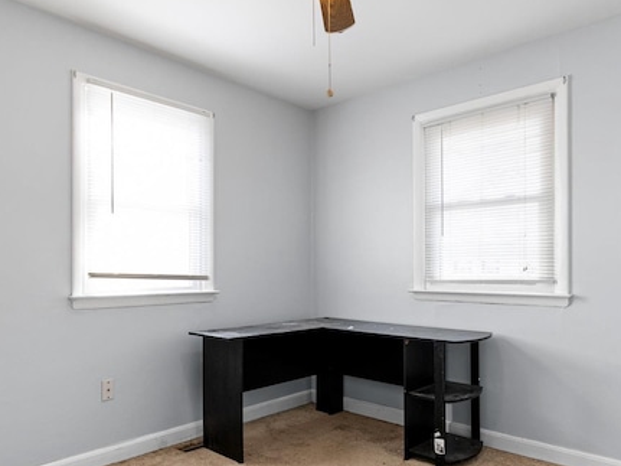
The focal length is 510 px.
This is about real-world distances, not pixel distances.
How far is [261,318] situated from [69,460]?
1.61 metres

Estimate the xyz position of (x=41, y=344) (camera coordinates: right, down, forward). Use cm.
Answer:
(-139, 57, 252)

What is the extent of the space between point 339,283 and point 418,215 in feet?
2.83

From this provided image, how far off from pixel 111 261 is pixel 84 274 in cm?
19

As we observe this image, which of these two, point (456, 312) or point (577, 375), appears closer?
point (577, 375)

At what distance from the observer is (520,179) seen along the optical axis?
320cm

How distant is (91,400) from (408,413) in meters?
1.81

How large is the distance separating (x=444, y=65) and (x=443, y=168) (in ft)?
2.16

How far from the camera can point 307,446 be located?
3095 mm

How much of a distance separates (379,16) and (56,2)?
5.41 feet

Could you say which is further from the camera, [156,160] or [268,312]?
[268,312]

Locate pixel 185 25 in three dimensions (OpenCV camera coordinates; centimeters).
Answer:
(-69, -112, 283)

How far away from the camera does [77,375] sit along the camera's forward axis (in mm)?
2652

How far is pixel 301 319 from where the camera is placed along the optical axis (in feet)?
13.3

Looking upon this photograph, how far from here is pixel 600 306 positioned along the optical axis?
2.82m

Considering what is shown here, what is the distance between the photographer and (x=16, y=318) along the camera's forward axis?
2432mm

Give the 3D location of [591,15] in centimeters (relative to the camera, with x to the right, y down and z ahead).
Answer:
(147, -114, 286)

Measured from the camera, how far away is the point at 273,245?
3.90 metres

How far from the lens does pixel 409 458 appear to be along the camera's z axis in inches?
114

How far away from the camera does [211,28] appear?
113 inches

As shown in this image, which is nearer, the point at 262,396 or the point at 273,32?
the point at 273,32
